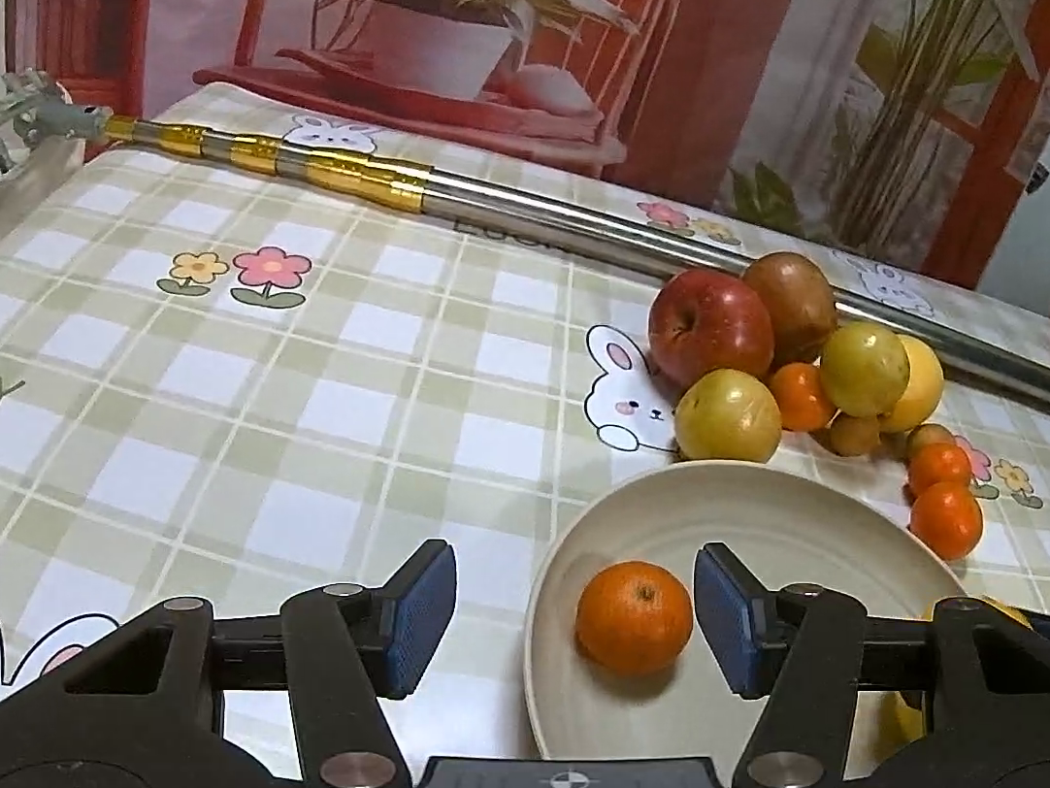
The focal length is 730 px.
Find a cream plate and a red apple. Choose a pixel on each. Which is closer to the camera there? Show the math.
Cream plate: at (791, 529), depth ~ 29.3 cm
Red apple: at (710, 319), depth ~ 33.5 cm
Compare the depths: 29.3 < 33.5
Answer: cream plate
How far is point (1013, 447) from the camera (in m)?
0.420
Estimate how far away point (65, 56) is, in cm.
59.0
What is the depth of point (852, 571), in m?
0.289
